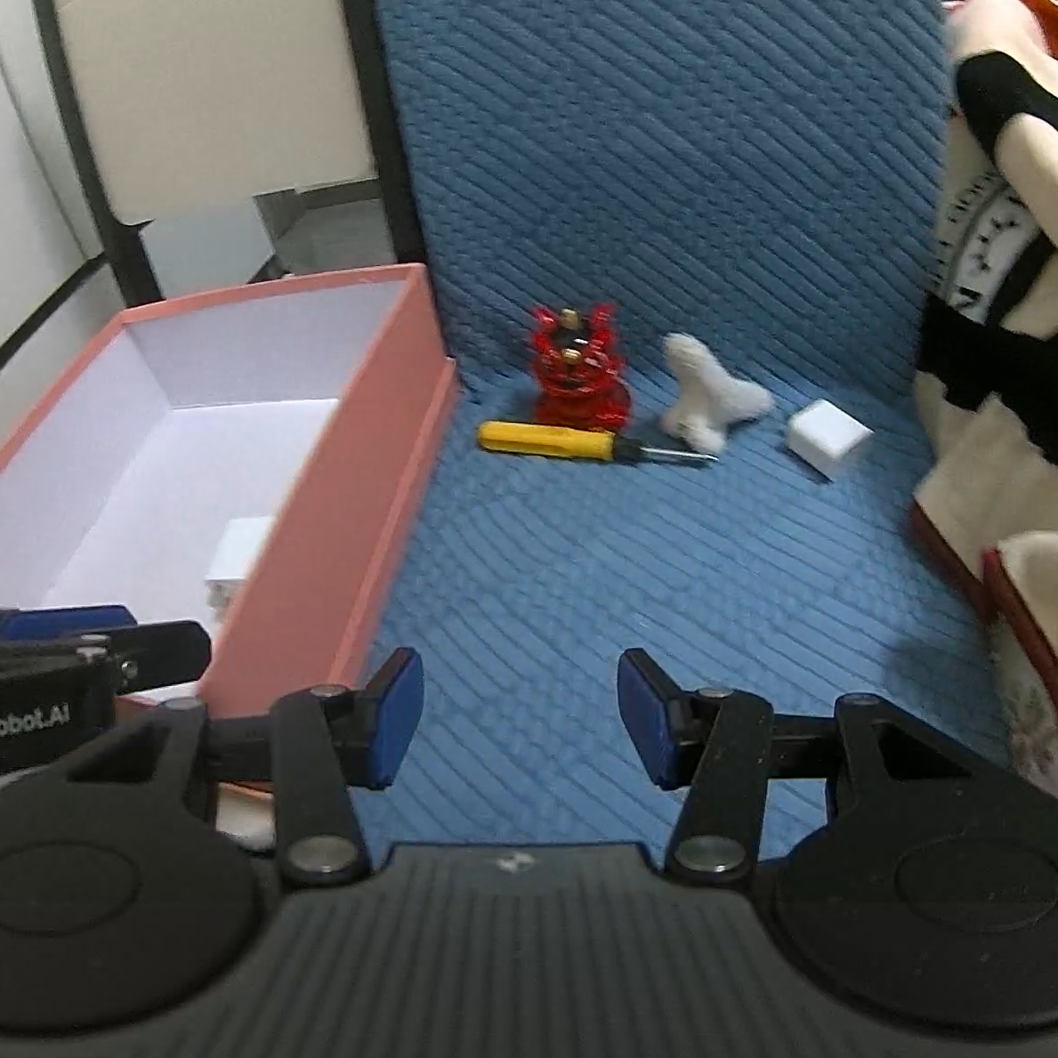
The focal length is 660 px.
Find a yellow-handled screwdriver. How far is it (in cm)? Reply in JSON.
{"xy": [496, 435], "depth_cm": 45.7}
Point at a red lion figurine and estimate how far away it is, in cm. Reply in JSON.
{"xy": [579, 367], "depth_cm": 41.9}
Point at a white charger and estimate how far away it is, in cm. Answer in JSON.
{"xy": [821, 435], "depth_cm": 39.6}
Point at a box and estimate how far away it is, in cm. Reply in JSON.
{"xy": [297, 399], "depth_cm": 53.9}
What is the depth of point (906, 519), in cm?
36.7
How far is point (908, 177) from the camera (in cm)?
32.7
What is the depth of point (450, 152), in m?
0.387
